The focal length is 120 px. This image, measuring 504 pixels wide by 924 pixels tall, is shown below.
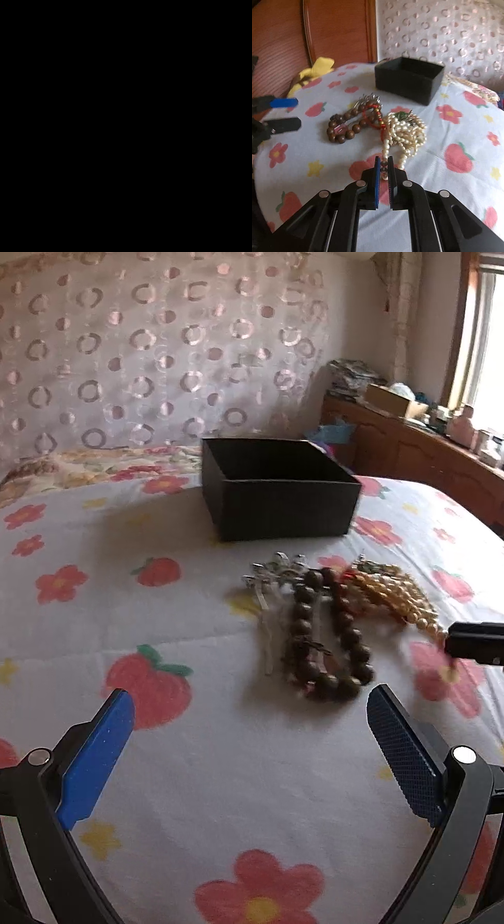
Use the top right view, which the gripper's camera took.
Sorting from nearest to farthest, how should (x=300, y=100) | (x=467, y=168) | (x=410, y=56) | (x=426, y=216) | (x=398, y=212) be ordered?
(x=426, y=216) → (x=398, y=212) → (x=467, y=168) → (x=300, y=100) → (x=410, y=56)

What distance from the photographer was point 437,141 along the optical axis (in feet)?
0.516

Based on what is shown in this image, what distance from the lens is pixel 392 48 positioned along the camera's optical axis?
186.5 centimetres

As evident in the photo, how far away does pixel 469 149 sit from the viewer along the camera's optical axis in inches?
5.53

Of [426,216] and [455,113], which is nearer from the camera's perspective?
[426,216]

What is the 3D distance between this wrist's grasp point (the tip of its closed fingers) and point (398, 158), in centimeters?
2.3

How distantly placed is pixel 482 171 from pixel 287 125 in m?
0.265

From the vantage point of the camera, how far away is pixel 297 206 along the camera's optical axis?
98 millimetres

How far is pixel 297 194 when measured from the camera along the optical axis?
0.359ft

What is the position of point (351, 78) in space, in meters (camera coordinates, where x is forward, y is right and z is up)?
(0.333, -0.079, 0.141)

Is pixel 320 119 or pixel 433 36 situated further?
pixel 433 36

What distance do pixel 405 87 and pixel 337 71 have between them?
0.309 m

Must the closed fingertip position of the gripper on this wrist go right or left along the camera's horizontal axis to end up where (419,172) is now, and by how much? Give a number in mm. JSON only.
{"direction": "right", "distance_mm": 41}

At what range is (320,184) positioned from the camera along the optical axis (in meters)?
0.123

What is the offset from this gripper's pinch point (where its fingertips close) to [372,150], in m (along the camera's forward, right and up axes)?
(0.028, -0.015, 0.009)

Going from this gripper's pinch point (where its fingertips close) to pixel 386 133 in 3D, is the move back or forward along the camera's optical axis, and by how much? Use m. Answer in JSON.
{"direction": "forward", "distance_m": 0.024}

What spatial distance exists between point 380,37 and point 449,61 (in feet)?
4.358

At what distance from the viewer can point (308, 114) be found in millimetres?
225

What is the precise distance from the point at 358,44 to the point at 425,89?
1.148m

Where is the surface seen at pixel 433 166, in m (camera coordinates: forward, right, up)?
(0.131, 0.069, -0.050)

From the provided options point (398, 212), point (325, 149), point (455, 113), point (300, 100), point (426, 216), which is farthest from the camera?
point (300, 100)

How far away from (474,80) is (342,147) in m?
2.169

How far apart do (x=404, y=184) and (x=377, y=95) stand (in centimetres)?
20.7

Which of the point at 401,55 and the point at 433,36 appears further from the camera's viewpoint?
the point at 401,55

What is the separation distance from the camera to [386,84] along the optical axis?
0.800 feet

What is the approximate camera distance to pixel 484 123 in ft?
0.574

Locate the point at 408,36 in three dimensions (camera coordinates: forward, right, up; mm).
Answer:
(1563, 488, 1525)
